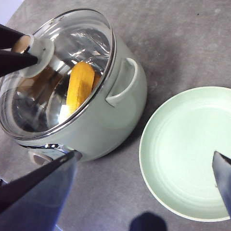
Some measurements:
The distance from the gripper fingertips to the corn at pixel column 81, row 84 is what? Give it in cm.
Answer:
29.9 centimetres
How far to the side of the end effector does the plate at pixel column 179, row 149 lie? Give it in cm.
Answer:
Right: 5.7 centimetres
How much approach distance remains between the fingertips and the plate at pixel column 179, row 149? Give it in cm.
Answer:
19.2 centimetres
